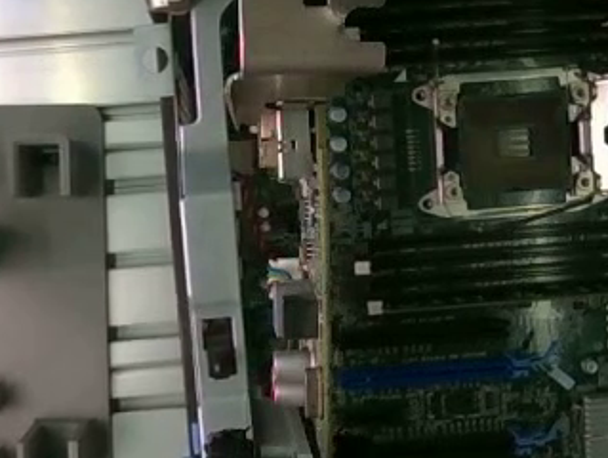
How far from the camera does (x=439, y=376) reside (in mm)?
398

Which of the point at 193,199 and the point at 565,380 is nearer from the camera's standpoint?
the point at 193,199

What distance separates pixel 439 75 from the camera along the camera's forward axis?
392mm

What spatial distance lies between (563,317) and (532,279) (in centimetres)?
2.7

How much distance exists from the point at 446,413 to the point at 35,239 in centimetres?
23.8

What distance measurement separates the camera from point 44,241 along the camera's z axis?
39.3 cm

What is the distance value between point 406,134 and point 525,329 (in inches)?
4.72

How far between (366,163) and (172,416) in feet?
0.57

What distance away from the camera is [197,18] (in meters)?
0.25

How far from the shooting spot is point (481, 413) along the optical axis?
40.3cm

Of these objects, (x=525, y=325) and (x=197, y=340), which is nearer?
(x=197, y=340)

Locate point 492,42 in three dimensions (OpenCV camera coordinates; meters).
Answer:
(0.096, -0.096, 0.394)

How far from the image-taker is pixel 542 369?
0.41 metres

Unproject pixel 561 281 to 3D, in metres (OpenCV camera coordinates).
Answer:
(0.134, 0.028, 0.402)

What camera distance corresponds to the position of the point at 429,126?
39.3 cm

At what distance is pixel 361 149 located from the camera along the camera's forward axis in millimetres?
390

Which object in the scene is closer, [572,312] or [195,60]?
[195,60]
